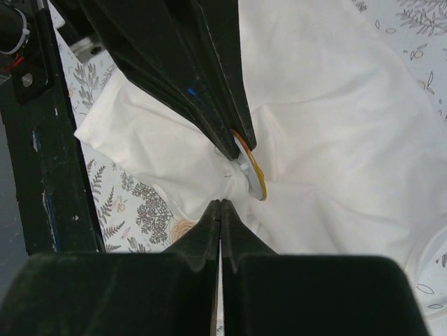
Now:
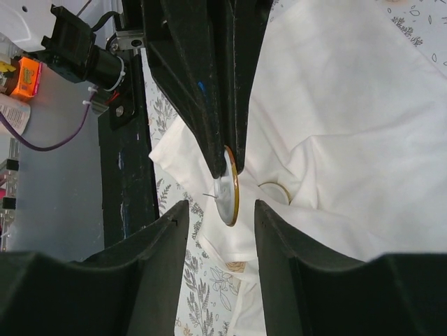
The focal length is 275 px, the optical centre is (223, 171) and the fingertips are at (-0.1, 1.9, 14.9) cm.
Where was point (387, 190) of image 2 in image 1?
[340, 156]
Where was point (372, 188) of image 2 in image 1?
[326, 155]
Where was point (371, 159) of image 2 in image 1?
[323, 126]
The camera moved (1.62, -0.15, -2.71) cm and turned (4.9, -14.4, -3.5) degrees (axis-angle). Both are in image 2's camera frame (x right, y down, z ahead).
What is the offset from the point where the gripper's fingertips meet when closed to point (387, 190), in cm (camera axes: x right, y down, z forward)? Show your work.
In image 1: (340, 156)
Lens distortion: small
Without the rotation = (340, 156) rotated by (-4.9, 14.4, 3.5) degrees = (434, 190)
Disparity in x = 434 − 387 = 47 px
Pixels from centre = 434 − 223 = 211 px
Depth = (focal length × move right − pixels from centre × move ahead) / disparity = (275 × 1.62 − 211 × (-2.71)) / 47 = (445.5 − (-571.81)) / 47 = 1017.31 / 47 = 21.6 cm
Right of the camera = (x − centre x) × depth / focal length = (387 − 223) × 21.6 / 275 = 12.9 cm
Down from the camera = (y − centre y) × depth / focal length = (190 − 171) × 21.6 / 275 = 1.5 cm
From the fingertips = (right, down, depth) − fingertips = (12.9, 1.5, 21.6) − (-0.1, 1.9, 14.9) = (13.0, -0.4, 6.7) cm
Between the fingers? no
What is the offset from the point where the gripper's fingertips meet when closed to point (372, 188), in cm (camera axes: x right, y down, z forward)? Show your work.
In image 1: (326, 155)
Lens distortion: small
Without the rotation = (326, 155) rotated by (-4.9, 14.4, 3.5) degrees = (415, 188)
Disparity in x = 415 − 372 = 43 px
Pixels from centre = 415 − 223 = 192 px
Depth = (focal length × move right − pixels from centre × move ahead) / disparity = (275 × 1.62 − 192 × (-2.71)) / 43 = (445.5 − (-520.32)) / 43 = 965.82 / 43 = 22.5 cm
Right of the camera = (x − centre x) × depth / focal length = (372 − 223) × 22.5 / 275 = 12.2 cm
Down from the camera = (y − centre y) × depth / focal length = (188 − 171) × 22.5 / 275 = 1.4 cm
From the fingertips = (right, down, depth) − fingertips = (12.2, 1.4, 22.5) − (-0.1, 1.9, 14.9) = (12.3, -0.5, 7.6) cm
Between the fingers? no
